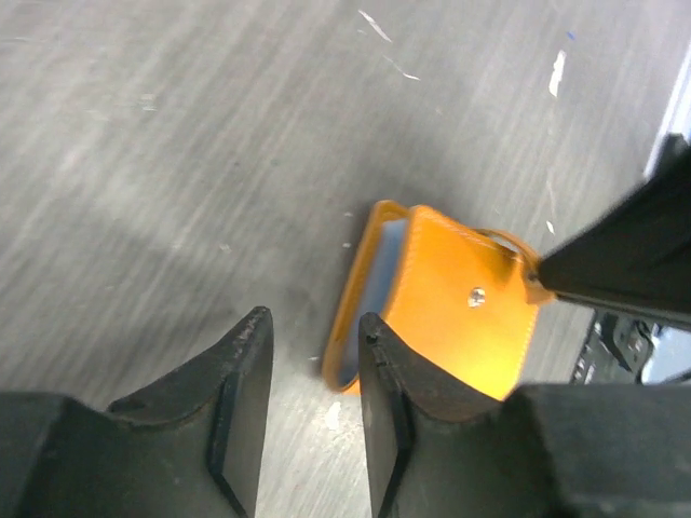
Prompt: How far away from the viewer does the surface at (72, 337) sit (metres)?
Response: The estimated depth of the surface at (72, 337) from the camera is 0.119 m.

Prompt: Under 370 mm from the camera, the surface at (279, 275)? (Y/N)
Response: Y

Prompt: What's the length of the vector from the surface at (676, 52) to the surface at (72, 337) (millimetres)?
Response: Measured point to point, the surface at (676, 52) and the surface at (72, 337) are 505 mm apart.

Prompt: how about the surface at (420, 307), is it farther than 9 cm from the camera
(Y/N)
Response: Y

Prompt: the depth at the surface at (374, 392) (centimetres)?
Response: Relative to the camera, the surface at (374, 392) sits at a depth of 10.2 cm.

